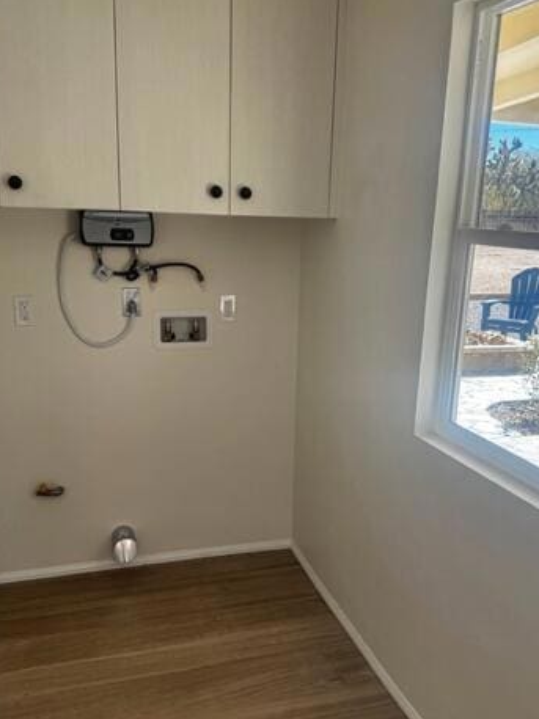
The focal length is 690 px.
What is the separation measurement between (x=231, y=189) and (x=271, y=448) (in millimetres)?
1222

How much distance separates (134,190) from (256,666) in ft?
5.77

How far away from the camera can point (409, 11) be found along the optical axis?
2.12 metres

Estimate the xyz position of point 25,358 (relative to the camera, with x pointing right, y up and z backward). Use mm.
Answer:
(-978, 1, -2788)

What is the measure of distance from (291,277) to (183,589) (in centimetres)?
144

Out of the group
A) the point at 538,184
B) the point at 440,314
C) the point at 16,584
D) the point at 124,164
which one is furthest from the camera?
the point at 16,584

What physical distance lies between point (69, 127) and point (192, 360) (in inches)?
41.8

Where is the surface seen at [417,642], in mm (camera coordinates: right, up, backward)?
(473, -909, -2144)

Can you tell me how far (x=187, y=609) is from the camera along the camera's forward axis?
2772 millimetres

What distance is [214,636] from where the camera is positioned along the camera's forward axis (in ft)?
8.52

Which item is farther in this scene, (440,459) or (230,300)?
(230,300)

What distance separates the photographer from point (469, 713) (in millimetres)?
1871

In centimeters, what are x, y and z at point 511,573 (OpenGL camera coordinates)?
(61, -54, -169)

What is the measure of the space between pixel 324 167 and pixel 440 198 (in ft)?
2.50

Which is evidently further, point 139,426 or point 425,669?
point 139,426

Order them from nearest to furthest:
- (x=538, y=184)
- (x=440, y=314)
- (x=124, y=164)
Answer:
1. (x=538, y=184)
2. (x=440, y=314)
3. (x=124, y=164)

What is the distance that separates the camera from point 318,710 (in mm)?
2210

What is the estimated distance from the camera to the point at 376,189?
2364 millimetres

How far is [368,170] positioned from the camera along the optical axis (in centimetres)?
241

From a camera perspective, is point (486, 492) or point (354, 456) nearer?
point (486, 492)

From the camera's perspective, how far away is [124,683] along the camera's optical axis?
7.63 feet

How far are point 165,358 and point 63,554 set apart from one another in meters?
0.98

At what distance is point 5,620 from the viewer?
8.74 feet
